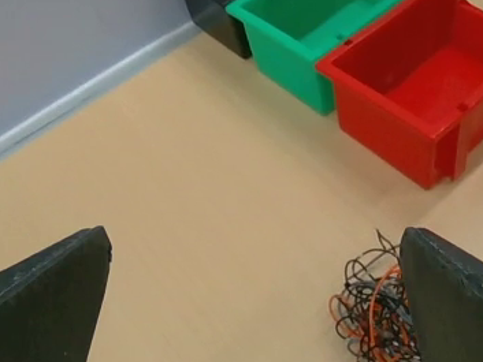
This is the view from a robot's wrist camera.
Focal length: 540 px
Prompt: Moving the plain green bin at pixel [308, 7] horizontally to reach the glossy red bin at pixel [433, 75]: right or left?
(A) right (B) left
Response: A

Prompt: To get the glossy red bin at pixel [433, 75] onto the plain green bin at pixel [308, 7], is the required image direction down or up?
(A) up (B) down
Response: A

